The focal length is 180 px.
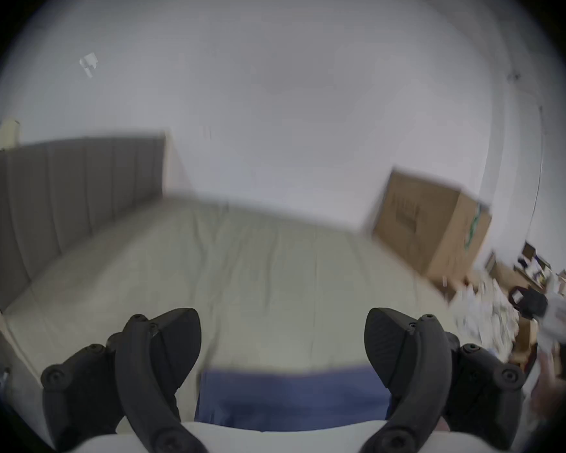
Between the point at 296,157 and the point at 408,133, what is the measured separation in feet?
2.892

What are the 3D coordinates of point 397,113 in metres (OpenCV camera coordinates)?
(0.814, -0.804, 0.978)

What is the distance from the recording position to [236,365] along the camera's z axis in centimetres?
27.5

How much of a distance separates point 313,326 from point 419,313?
1.555 ft

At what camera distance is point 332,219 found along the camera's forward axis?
1237mm

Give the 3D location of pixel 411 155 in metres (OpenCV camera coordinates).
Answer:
(0.969, -0.537, 1.099)

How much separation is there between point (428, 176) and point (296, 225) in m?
1.185

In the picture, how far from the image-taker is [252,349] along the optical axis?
0.322 metres

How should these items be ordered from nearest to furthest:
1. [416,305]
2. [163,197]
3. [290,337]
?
[290,337] < [416,305] < [163,197]

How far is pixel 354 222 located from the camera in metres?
1.259

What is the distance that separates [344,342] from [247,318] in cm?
24.8

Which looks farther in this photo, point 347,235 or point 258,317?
point 347,235

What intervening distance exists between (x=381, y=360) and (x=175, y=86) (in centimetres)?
141.4

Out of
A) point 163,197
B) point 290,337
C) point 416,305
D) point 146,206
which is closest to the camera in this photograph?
point 290,337

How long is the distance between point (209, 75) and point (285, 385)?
1.417m

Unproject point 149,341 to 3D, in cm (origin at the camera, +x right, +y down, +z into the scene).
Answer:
(-4.9, 4.2, 4.7)

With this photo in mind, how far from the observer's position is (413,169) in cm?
114.0

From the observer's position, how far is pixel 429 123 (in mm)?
995

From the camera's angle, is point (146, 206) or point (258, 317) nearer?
point (258, 317)

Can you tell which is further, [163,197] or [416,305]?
[163,197]

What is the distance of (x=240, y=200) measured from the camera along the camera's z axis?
1.136 metres

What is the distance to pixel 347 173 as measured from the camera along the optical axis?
44.48 inches

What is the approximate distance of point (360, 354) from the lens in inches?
13.82
